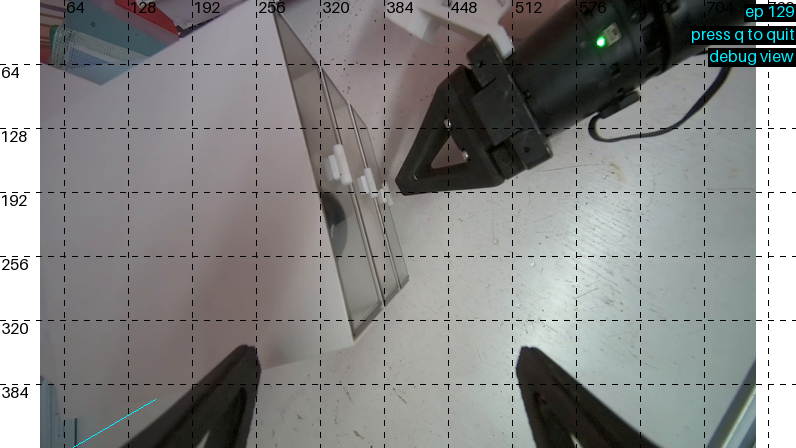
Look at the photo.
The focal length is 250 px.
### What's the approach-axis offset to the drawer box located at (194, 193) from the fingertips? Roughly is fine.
The along-axis distance from the fingertips to the drawer box located at (194, 193) works out to 6cm.

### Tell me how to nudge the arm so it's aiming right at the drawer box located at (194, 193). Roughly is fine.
For the TCP to aim directly at the drawer box located at (194, 193), the required in-plane correction is 10cm to the left and 4cm up.

